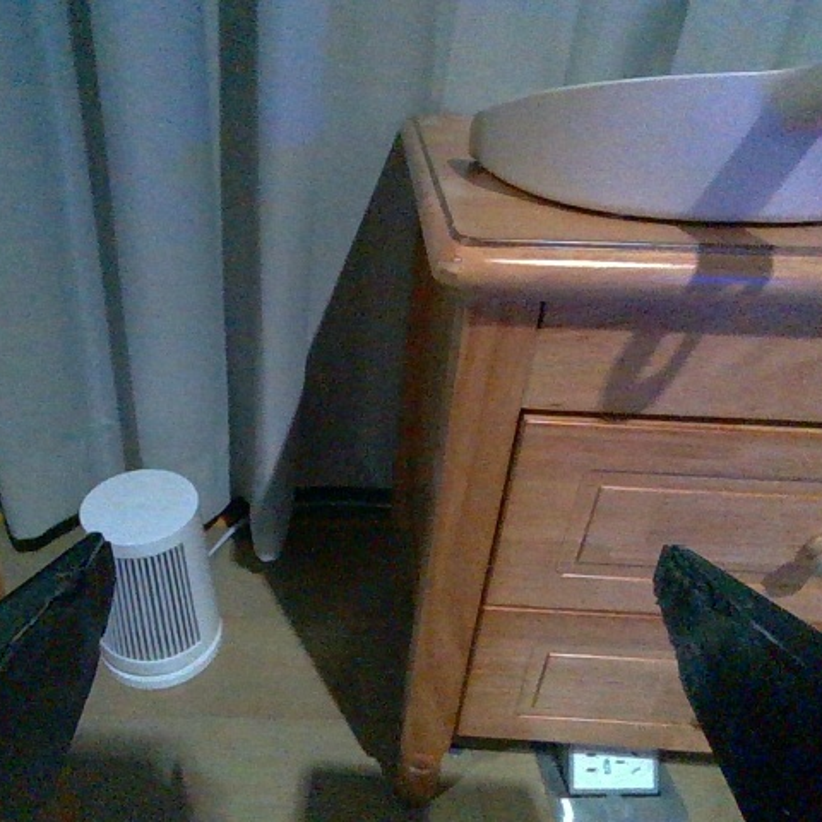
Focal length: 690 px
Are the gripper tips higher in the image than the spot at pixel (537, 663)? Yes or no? yes
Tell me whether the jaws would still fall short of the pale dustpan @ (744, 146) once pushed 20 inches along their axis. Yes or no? no
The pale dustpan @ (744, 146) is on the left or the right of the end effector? right
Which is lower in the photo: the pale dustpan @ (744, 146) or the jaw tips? the jaw tips
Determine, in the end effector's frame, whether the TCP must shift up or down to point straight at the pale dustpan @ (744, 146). up
